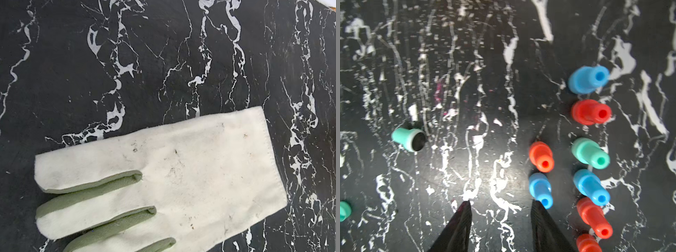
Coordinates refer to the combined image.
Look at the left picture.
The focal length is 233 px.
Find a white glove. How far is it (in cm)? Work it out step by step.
Location: (164, 181)
Opposite edges: (44, 235), (279, 172)
Apparent size = √((279 - 44)² + (235 - 172)²) = 243 px
True size ≈ 25.7 cm
Depth = focal length × true size / apparent size = 233 × 25.7 / 243 = 24.6 cm
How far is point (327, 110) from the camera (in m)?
0.375
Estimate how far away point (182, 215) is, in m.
0.239
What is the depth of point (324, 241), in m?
0.334
